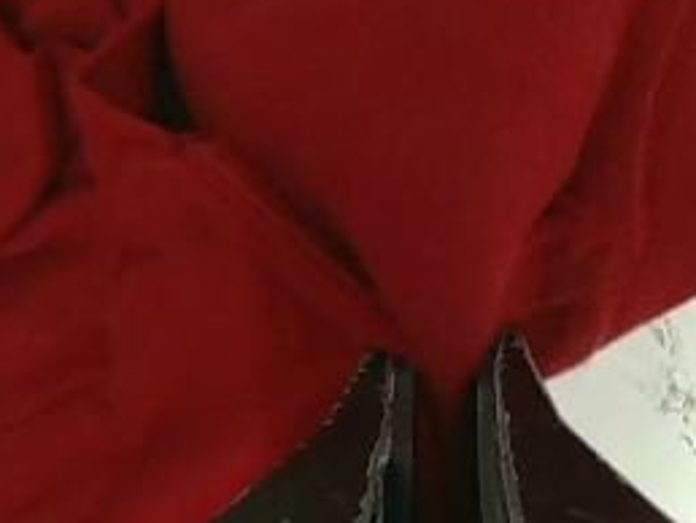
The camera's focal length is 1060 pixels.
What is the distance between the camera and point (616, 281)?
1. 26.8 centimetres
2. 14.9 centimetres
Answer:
2
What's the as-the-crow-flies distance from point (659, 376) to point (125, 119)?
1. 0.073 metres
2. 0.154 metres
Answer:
2
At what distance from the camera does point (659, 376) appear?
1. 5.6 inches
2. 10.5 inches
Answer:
2
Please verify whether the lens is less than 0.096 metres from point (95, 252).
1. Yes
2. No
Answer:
2
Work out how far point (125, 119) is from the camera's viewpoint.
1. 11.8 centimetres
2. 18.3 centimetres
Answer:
2
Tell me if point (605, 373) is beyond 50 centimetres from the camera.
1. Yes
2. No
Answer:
2
